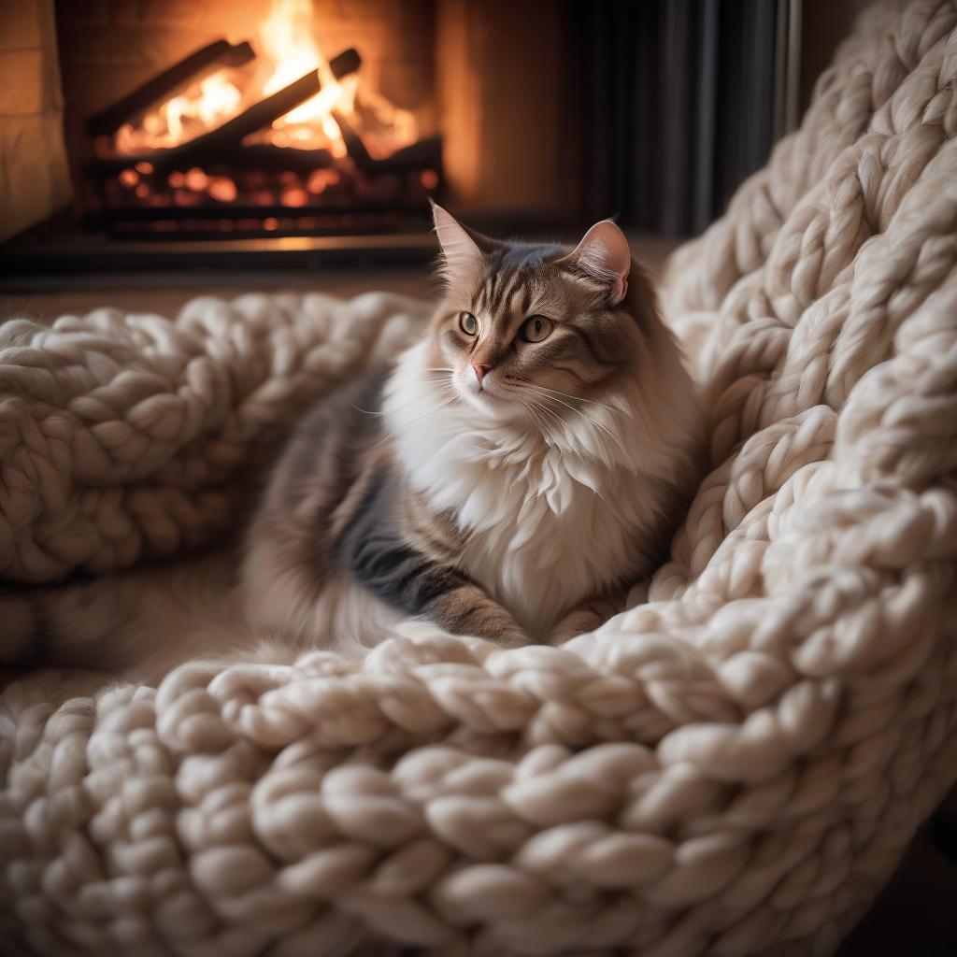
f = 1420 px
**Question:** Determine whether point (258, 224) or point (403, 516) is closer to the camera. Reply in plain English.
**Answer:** Point (403, 516) is the nearer one.

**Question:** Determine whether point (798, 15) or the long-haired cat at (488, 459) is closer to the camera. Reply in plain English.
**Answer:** The long-haired cat at (488, 459) is the nearer one.

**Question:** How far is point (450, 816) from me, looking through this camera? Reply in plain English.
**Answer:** I'd estimate 607 millimeters.

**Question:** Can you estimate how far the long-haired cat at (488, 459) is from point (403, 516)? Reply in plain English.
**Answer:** It comes to 71 millimeters.

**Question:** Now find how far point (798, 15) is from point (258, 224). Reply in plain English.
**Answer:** My estimate is 457 millimeters.

